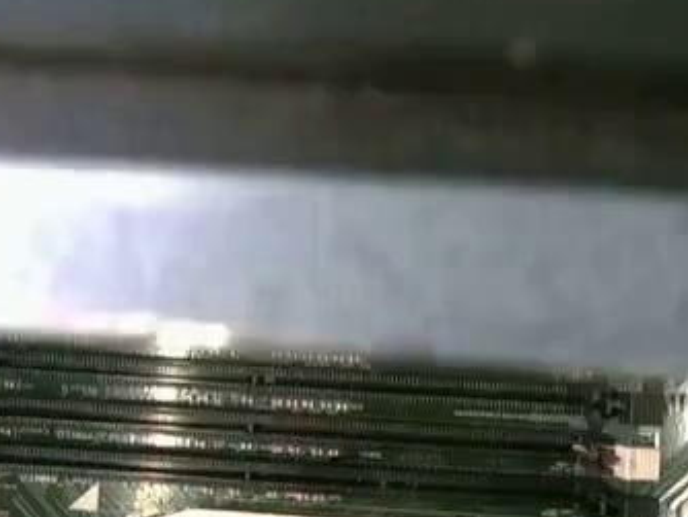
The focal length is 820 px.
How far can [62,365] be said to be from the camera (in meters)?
0.18

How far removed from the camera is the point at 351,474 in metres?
0.18

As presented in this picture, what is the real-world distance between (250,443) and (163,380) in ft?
0.08

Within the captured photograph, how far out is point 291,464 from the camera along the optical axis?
0.589 feet

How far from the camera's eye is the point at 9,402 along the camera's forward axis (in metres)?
0.18

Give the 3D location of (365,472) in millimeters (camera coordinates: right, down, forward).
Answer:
(5, 47, 178)

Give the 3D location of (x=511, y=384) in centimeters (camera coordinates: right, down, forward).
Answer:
(3.6, 2.7, 17.3)

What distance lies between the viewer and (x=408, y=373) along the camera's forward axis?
178mm

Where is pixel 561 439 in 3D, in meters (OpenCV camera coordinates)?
(0.047, 0.040, 0.174)

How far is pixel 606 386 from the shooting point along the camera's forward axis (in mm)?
169

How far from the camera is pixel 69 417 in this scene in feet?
0.60

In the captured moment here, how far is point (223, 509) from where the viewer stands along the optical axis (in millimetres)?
181

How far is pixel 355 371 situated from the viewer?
0.17 meters
